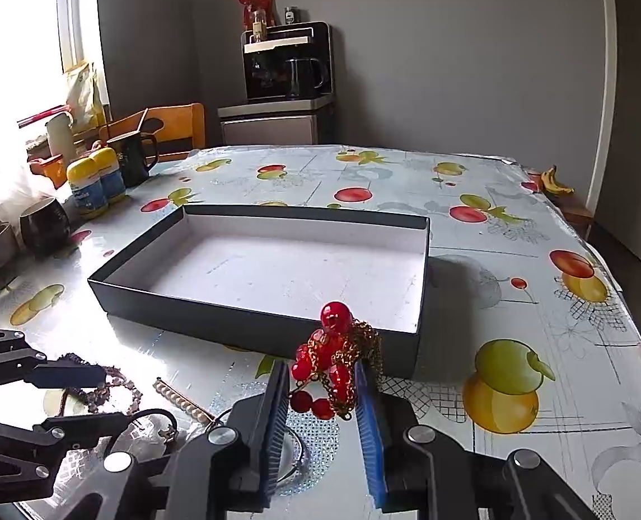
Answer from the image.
From the viewpoint of this photo, pixel (168, 33) is 47.9 inches away.
Of pixel (407, 493) and pixel (368, 505), the camera is closer to pixel (407, 493).
For pixel (579, 439) versus pixel (426, 33), closer to the camera is pixel (579, 439).
The image puts pixel (234, 474) at a depth of 2.6 inches.
The range from the camera to pixel (135, 64) is 43.1 inches.
